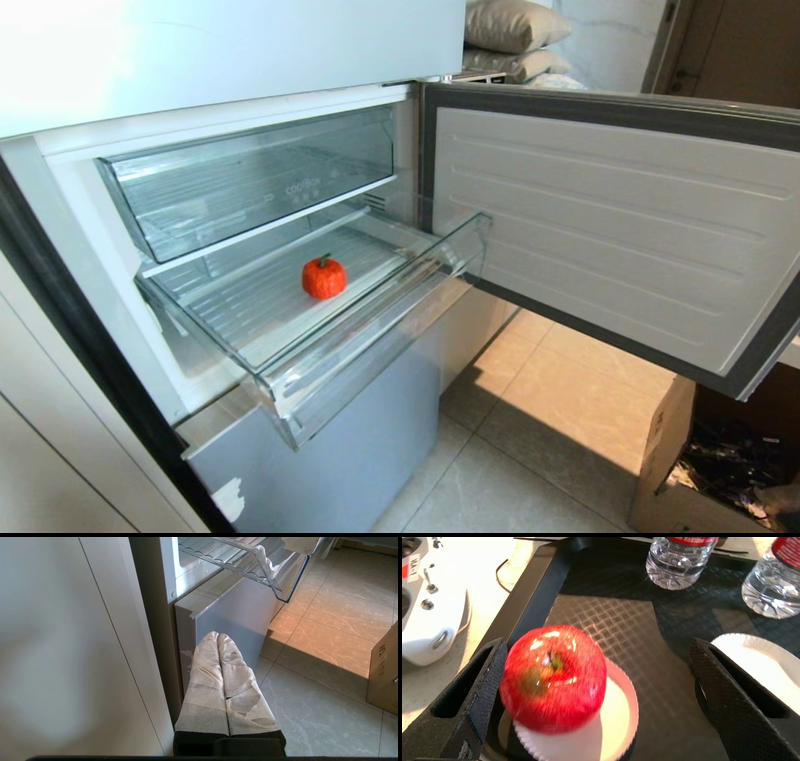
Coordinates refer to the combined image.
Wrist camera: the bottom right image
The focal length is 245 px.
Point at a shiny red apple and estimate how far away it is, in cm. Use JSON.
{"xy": [553, 678], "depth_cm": 15.3}
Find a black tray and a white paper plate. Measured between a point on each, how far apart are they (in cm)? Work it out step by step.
Black tray: at (639, 610), depth ≈ 28.4 cm
White paper plate: at (608, 727), depth ≈ 20.1 cm
Offset in the image plane ≈ 11.9 cm
Depth offset = 28.4 - 20.1 = 8.3 cm
Total distance = √(offset in the image plane² + depth offset²) = √(11.9² + 8.3²) = 14.5 cm
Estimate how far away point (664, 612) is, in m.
0.284
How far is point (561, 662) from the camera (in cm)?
15.8
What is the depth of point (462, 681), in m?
0.090
